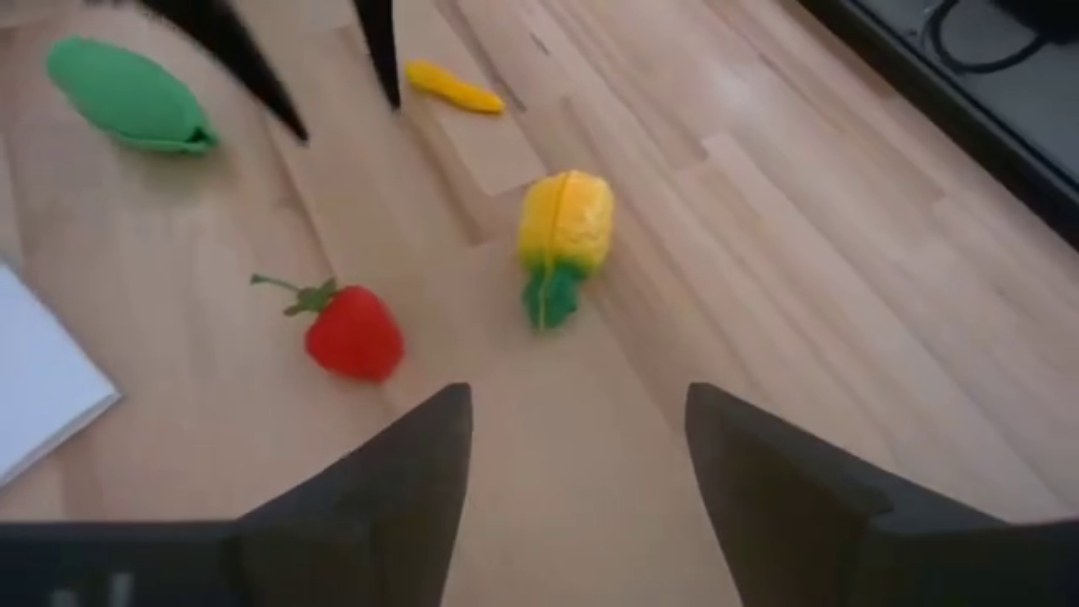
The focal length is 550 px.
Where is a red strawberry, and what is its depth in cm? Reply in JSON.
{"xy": [356, 331], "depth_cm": 24.4}
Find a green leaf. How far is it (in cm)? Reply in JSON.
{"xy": [552, 294], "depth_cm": 26.3}
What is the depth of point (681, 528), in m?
0.241
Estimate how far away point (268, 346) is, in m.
0.268
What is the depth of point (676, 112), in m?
0.355
